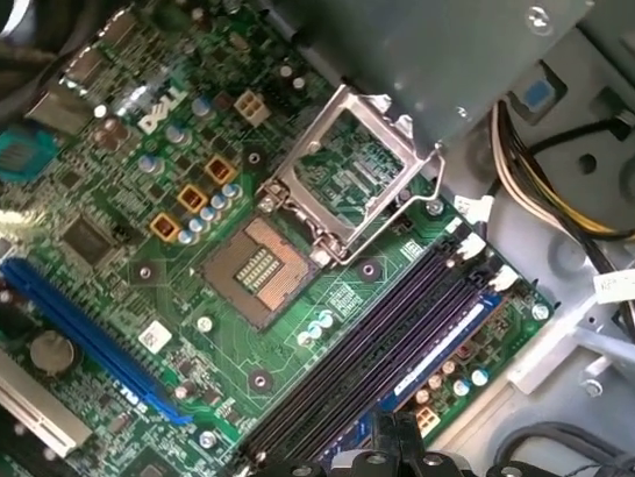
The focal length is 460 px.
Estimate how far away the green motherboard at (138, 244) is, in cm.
21.7
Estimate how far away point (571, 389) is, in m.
0.241
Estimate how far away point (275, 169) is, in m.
0.215
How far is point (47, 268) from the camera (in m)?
0.216
